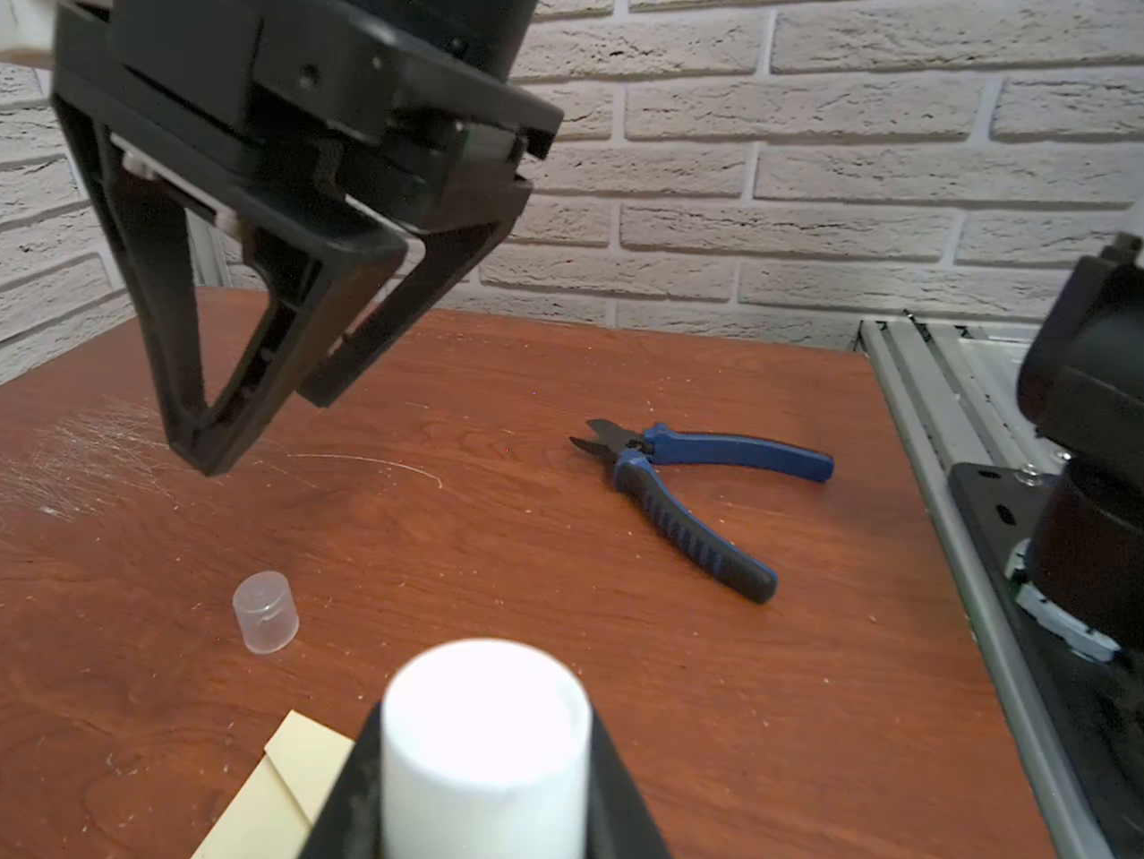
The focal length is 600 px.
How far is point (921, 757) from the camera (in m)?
0.233
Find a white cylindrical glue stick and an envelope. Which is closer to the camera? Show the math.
White cylindrical glue stick: at (483, 718), depth ≈ 7.0 cm
Envelope: at (244, 856), depth ≈ 21.3 cm
Comparison: 7.0 < 21.3
Closer to the camera: white cylindrical glue stick
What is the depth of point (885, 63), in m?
0.457
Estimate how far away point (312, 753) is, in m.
0.240
